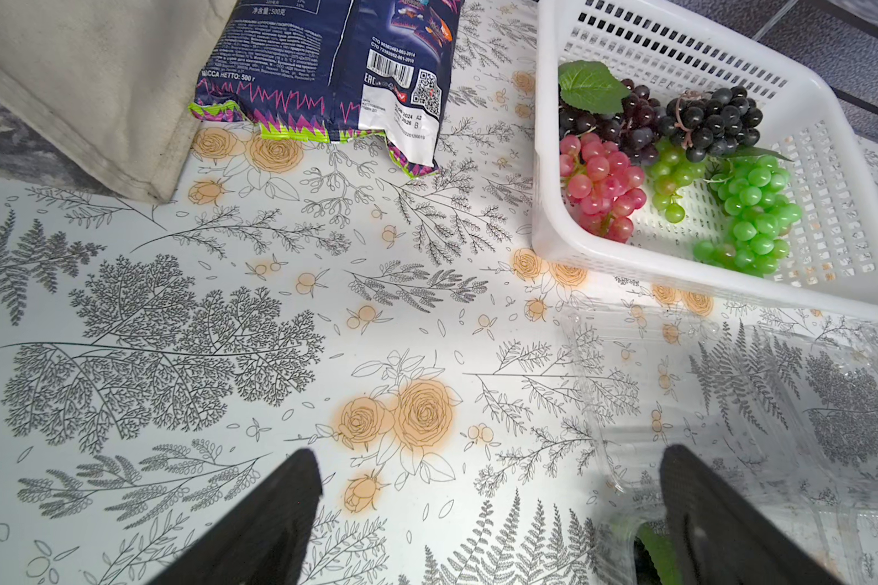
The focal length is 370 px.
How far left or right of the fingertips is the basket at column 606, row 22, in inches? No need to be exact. right: 5
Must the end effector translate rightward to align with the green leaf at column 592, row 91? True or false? true
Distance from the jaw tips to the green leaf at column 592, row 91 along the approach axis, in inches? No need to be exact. 12
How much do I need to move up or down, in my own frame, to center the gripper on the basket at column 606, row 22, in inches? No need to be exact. up: 4
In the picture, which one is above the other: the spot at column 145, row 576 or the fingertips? the fingertips
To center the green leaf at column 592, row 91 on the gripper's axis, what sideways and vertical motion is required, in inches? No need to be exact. right: 4, up: 2
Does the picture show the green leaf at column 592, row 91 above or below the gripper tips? above
